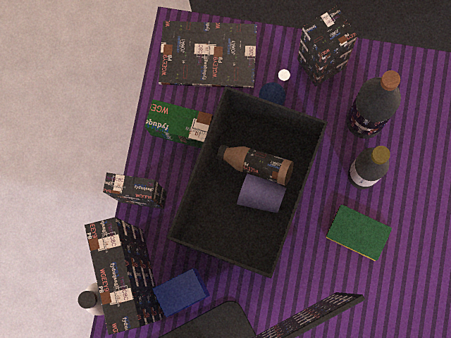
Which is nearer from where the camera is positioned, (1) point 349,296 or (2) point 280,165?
(1) point 349,296

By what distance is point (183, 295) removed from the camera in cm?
134.1

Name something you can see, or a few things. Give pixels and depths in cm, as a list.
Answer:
- box (122, 274): 116.4 cm
- bottle (374, 105): 125.8 cm

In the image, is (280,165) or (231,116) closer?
(280,165)

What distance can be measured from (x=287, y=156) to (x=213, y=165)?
15.3cm

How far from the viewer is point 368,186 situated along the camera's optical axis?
1419 millimetres

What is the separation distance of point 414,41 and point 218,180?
2.711 ft

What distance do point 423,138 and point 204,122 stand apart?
451 millimetres

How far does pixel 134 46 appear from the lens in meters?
2.211

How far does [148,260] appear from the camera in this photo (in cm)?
142.3

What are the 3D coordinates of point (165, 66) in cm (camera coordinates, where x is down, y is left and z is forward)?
(-21.5, 12.5, 149.7)

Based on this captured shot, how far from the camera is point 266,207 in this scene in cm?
139.6

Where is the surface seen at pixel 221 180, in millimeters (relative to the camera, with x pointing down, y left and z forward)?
(24, 8, 1463)

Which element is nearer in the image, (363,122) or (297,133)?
(363,122)

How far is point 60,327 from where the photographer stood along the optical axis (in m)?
2.084

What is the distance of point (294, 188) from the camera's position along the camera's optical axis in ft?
4.767

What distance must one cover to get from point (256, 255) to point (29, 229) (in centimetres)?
95.2

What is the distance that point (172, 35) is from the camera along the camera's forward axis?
1.507 m
